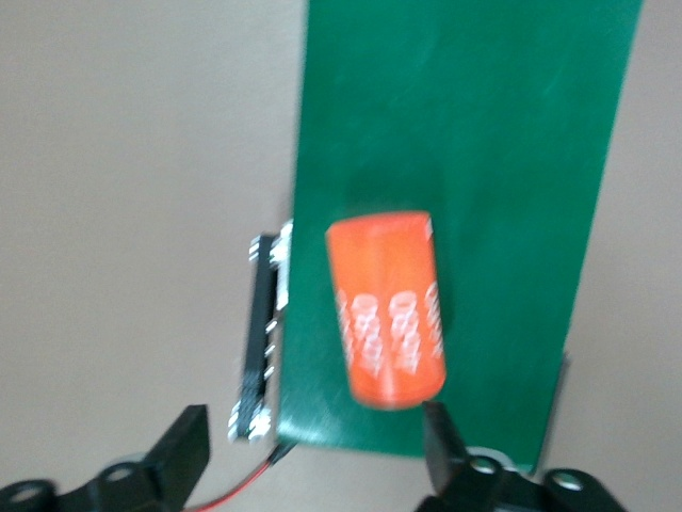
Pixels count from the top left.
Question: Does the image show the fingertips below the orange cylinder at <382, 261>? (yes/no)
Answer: Yes.

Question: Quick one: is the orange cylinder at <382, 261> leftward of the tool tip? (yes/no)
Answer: No.

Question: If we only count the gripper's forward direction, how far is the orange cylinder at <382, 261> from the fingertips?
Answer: 1.5cm.

